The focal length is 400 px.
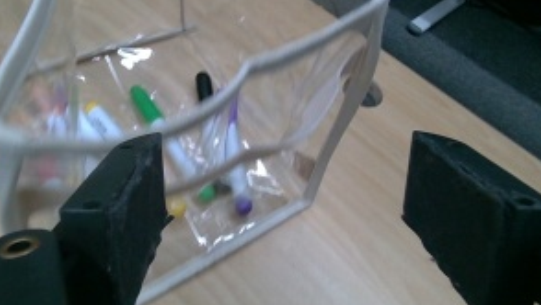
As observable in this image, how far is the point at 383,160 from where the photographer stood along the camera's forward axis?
412 millimetres

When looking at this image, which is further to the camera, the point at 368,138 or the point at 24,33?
the point at 368,138

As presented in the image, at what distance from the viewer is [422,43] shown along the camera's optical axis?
1.63 metres

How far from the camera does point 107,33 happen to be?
416 millimetres

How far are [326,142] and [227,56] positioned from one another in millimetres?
198

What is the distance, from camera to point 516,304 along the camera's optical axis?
0.07 meters

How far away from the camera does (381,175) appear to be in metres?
0.40

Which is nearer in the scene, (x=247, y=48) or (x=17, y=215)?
(x=17, y=215)

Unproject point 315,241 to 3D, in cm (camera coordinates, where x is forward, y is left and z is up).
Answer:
(34.6, -3.8, -7.5)

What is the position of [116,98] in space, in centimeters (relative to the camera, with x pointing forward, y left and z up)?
(37.4, 14.8, 5.2)

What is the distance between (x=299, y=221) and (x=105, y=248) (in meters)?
0.29

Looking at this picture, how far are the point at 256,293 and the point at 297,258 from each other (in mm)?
45

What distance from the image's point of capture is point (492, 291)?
0.239ft

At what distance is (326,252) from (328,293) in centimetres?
3.3

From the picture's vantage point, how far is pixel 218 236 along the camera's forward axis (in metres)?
0.33

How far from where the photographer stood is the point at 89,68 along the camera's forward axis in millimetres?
386

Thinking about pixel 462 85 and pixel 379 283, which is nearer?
pixel 379 283

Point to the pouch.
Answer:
(184, 122)
